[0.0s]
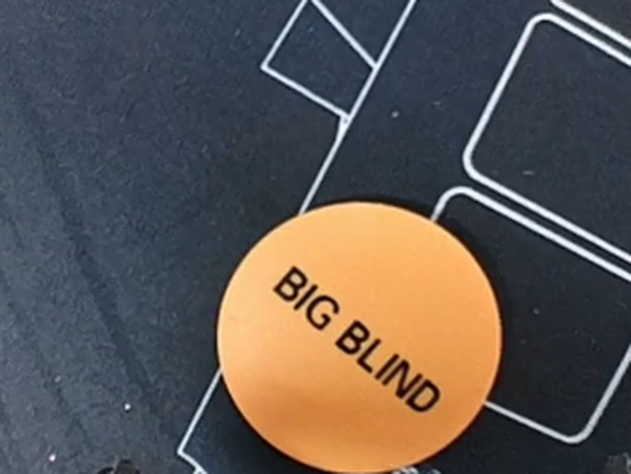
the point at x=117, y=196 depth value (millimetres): 122
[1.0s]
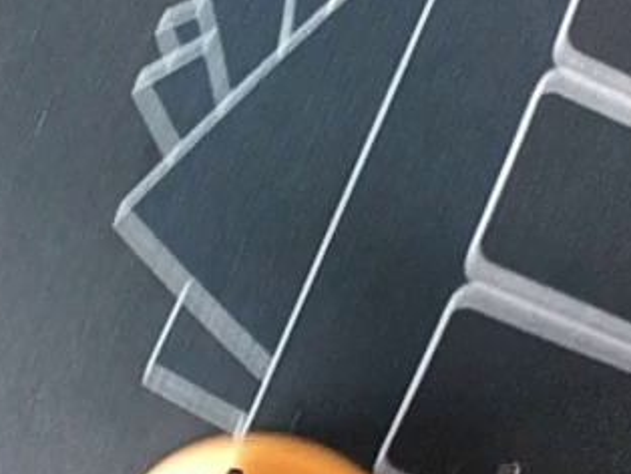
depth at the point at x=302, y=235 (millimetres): 104
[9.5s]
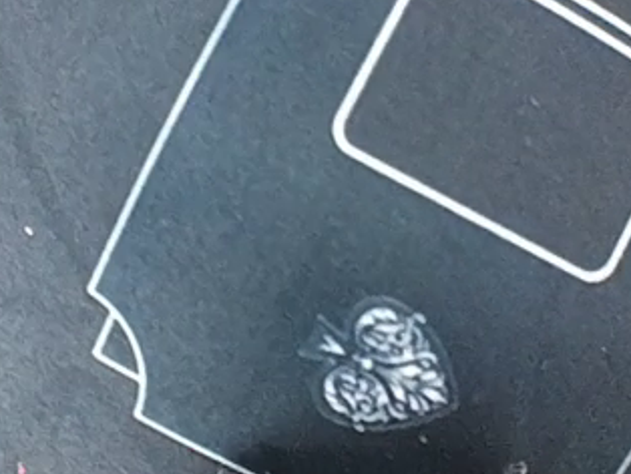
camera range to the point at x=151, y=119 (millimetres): 94
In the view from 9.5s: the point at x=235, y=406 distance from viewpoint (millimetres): 99
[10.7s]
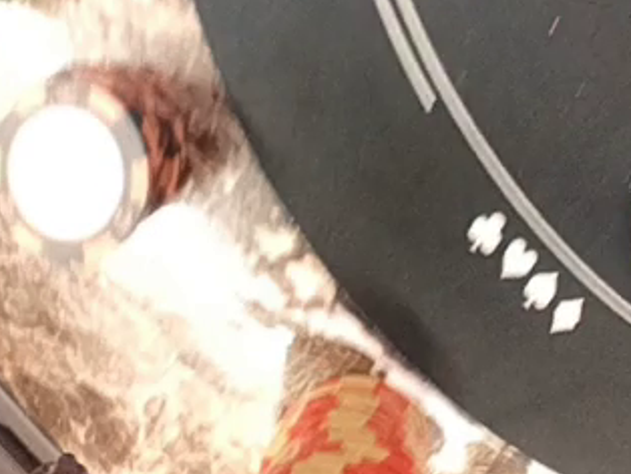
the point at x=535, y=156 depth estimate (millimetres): 167
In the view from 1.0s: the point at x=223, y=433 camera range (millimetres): 106
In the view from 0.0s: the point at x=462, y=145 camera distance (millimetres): 117
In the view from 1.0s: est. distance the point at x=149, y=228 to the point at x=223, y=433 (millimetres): 34
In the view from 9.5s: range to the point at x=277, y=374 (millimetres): 99
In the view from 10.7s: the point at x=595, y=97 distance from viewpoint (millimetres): 162
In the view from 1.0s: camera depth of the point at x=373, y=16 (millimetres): 102
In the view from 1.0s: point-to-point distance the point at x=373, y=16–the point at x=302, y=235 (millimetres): 35
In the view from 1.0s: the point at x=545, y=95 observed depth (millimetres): 99
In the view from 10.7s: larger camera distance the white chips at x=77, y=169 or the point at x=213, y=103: point at x=213, y=103
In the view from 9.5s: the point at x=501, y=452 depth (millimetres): 99
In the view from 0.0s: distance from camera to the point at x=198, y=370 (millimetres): 124
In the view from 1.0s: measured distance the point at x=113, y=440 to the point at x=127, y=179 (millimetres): 43
